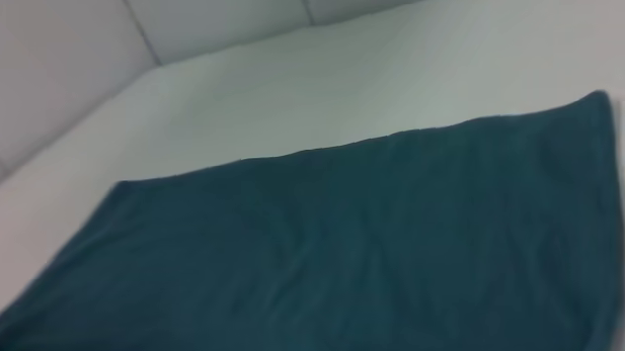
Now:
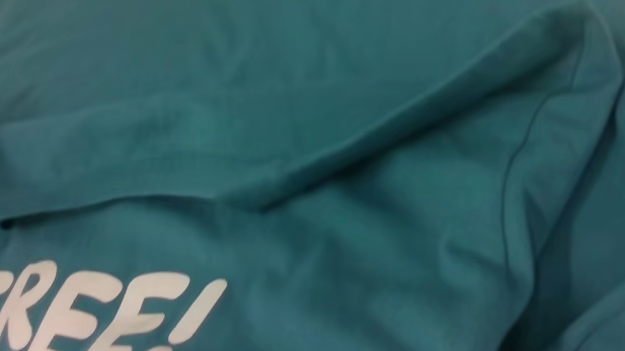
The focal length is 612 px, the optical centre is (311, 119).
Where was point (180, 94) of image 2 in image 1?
[248, 287]
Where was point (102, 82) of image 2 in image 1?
[188, 271]
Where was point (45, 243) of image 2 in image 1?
out of view
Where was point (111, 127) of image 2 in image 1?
[188, 309]
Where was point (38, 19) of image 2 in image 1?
[149, 216]
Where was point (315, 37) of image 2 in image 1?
[363, 250]
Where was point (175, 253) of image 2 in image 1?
out of view
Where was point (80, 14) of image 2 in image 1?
[182, 215]
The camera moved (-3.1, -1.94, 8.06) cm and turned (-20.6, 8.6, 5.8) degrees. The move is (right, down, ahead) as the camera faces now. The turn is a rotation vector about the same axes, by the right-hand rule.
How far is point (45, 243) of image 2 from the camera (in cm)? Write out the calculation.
In image 1: out of view, so can't triangulate
Estimated depth ≈ 34.5 cm
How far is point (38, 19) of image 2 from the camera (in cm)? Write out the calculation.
In image 1: (149, 216)
Lens distortion: small
Without the rotation = (149, 216) rotated by (20.6, -8.6, -5.8) degrees = (44, 15)
Parallax in x = 44 - 38 = 6 px, too small to triangulate
Estimated depth ≈ 52.2 cm
